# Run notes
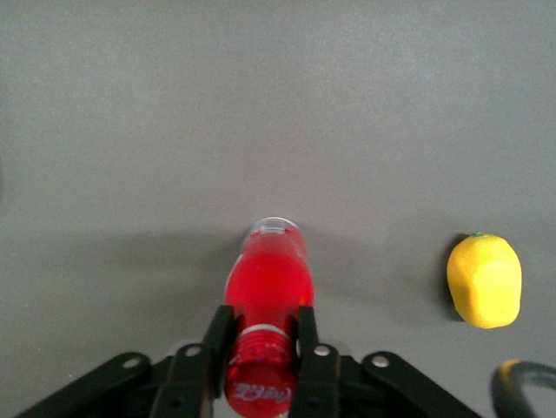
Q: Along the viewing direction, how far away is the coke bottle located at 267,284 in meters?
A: 0.155 metres
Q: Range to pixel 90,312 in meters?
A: 0.315 metres
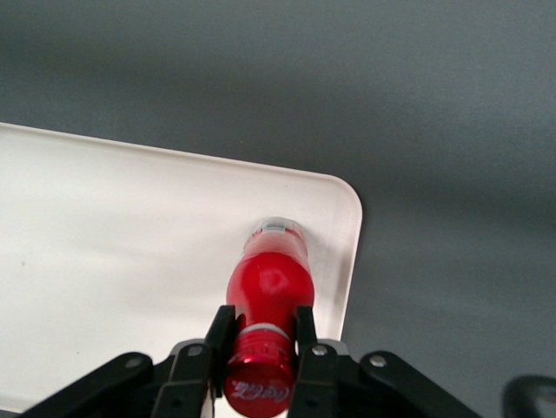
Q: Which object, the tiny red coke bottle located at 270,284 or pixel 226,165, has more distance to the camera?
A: pixel 226,165
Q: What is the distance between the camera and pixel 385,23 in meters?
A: 0.296 metres
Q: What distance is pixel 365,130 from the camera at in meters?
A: 0.301 metres
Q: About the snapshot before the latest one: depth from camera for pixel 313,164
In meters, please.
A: 0.292 metres
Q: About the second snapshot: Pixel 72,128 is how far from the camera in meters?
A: 0.307 metres
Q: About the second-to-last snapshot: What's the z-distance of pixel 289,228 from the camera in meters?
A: 0.264 metres
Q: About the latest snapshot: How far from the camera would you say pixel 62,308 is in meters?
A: 0.314 metres
